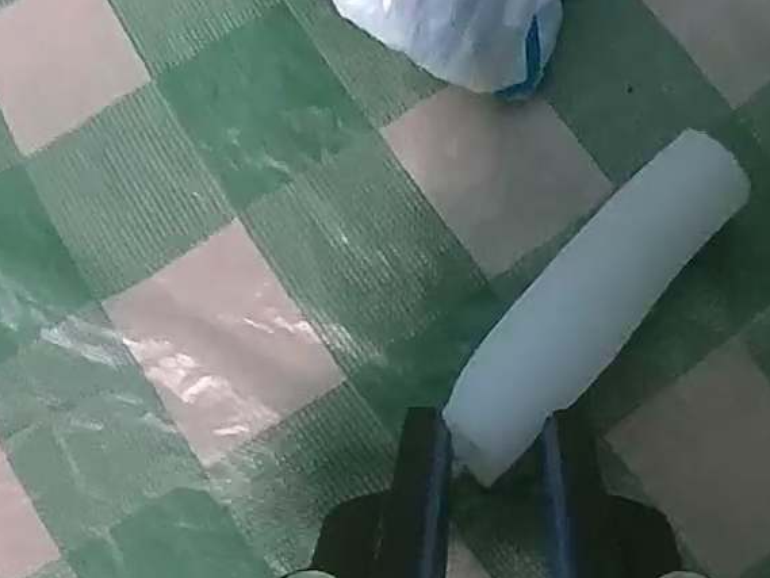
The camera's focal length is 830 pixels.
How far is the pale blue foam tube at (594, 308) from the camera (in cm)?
12.8
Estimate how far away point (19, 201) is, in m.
0.138
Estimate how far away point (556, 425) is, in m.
0.113
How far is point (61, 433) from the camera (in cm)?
12.7
